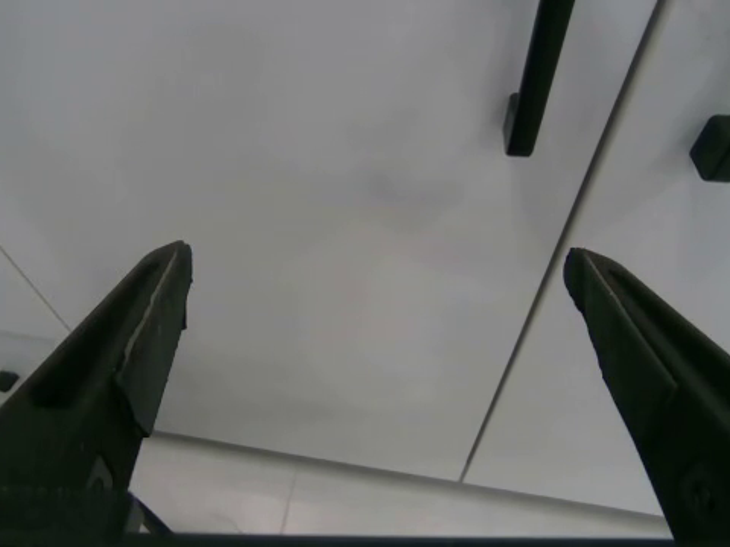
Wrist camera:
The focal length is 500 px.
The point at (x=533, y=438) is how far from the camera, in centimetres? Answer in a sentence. Looking through the camera, the point at (x=533, y=438) is about 39 cm away.
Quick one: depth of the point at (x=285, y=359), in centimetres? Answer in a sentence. The z-distance from the camera to the point at (x=285, y=359) is 37 cm.
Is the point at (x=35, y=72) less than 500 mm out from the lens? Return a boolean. true
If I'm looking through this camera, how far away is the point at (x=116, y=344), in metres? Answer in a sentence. The point at (x=116, y=344) sits 0.09 m from the camera.
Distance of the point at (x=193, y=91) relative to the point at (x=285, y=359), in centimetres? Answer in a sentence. Measured in 3D, the distance from the point at (x=285, y=359) to the point at (x=193, y=91) is 21 cm.
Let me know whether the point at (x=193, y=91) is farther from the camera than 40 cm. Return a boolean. false
